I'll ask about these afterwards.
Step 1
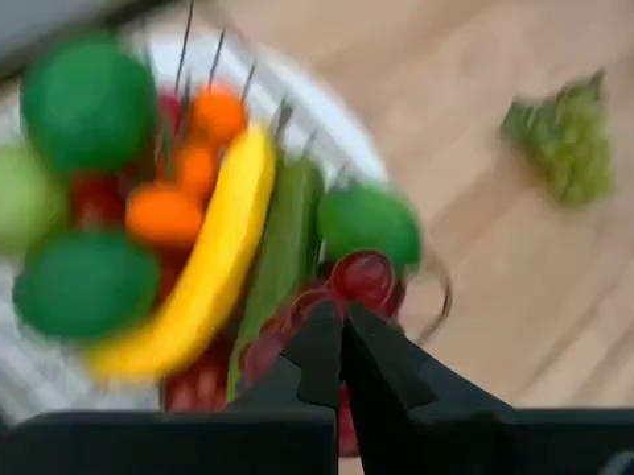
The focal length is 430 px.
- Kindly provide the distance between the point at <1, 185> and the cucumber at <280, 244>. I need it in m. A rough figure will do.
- roughly 0.15 m
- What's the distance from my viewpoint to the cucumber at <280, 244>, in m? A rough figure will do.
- roughly 0.26 m
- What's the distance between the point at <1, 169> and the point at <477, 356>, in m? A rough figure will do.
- roughly 0.41 m
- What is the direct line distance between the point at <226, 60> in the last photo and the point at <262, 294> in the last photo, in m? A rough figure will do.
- roughly 0.24 m
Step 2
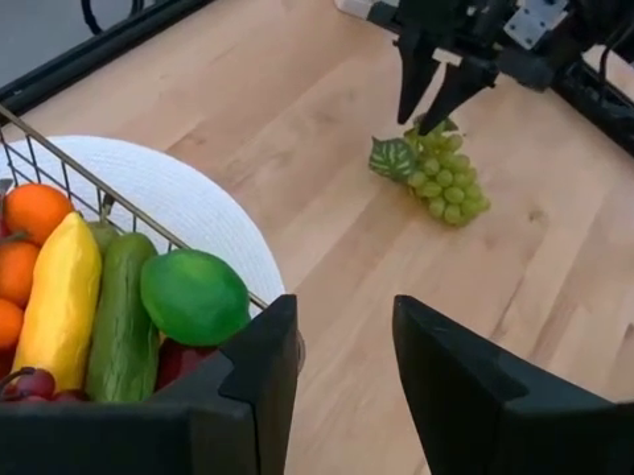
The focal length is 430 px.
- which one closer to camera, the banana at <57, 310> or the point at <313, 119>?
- the banana at <57, 310>
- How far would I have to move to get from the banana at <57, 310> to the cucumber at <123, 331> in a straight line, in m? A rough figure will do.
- roughly 0.04 m
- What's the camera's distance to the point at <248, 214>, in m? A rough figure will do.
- roughly 0.42 m
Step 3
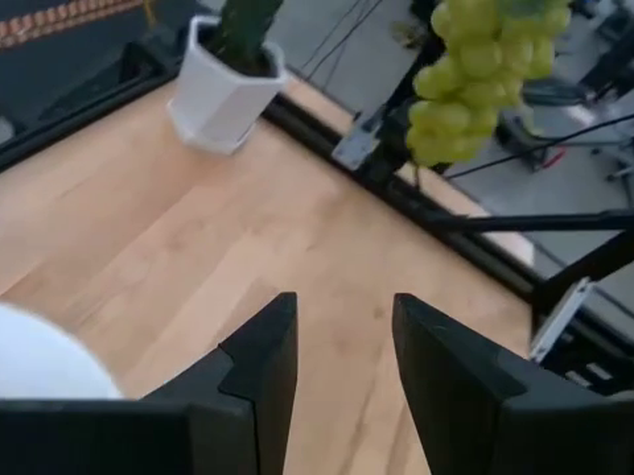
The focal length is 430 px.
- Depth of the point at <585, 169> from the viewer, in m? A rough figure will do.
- roughly 3.72 m
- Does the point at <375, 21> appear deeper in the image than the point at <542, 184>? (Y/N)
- Y
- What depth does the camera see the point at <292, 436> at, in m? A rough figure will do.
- roughly 0.44 m
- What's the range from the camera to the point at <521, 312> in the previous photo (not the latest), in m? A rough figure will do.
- roughly 0.48 m
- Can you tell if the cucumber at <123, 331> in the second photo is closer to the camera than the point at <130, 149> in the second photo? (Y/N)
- Y
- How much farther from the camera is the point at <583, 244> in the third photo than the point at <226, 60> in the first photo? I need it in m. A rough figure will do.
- 2.45 m
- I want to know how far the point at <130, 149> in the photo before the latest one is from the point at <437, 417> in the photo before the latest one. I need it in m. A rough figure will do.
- roughly 0.40 m
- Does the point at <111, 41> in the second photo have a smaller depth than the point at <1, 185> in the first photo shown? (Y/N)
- N
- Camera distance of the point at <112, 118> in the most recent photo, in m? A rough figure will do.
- roughly 0.58 m
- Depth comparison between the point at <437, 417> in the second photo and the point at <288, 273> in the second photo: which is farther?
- the point at <288, 273> in the second photo
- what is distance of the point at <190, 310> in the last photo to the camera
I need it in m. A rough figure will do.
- roughly 0.47 m
